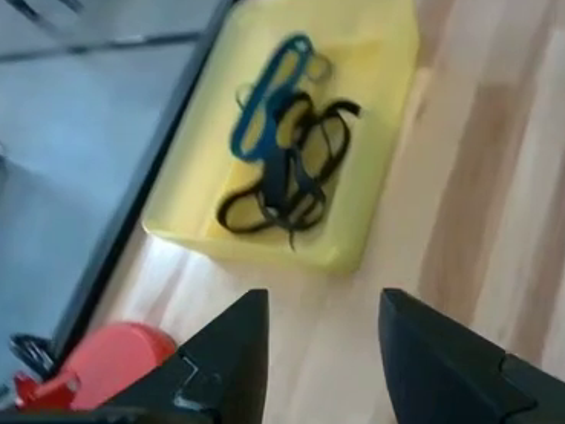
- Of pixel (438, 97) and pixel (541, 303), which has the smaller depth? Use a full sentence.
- Checking pixel (438, 97) against pixel (541, 303), the one with less depth is pixel (541, 303).
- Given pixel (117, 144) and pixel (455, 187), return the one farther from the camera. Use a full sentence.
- Of pixel (117, 144) and pixel (455, 187), the more remote from the camera is pixel (117, 144).
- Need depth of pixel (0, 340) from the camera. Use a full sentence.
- The estimated depth of pixel (0, 340) from the camera is 2.26 m.
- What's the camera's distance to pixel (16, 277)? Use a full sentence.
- Looking through the camera, pixel (16, 277) is about 2.42 m away.
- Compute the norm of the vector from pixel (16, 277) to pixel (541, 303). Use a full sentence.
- The segment joining pixel (16, 277) and pixel (541, 303) has a length of 2.60 m.
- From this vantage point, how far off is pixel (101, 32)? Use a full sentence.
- Pixel (101, 32) is at a depth of 3.13 m.
